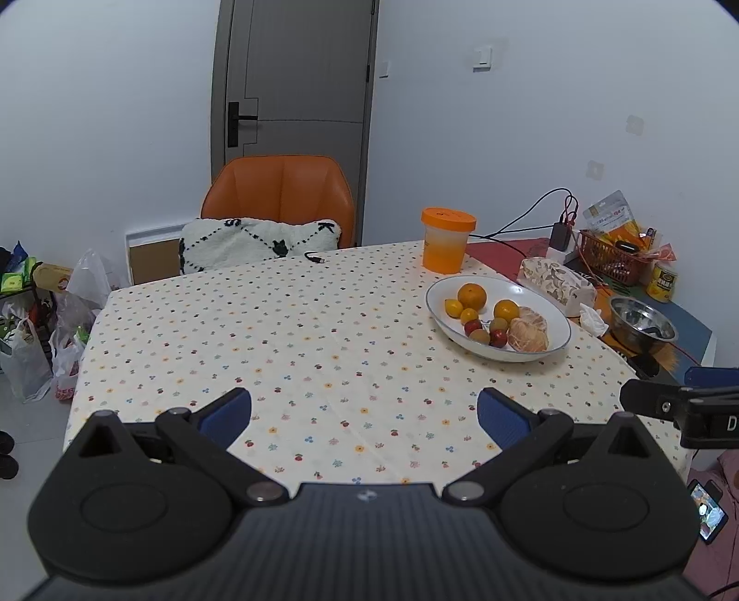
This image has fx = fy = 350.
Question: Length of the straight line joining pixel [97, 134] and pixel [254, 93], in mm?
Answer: 812 mm

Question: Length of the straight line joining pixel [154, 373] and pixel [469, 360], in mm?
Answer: 366 mm

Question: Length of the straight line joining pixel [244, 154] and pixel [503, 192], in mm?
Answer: 1225 mm

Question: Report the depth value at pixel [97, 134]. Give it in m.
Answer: 1.085 m

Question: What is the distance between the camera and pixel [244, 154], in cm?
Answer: 152.4 cm

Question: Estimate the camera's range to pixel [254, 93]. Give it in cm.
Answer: 138.8 cm

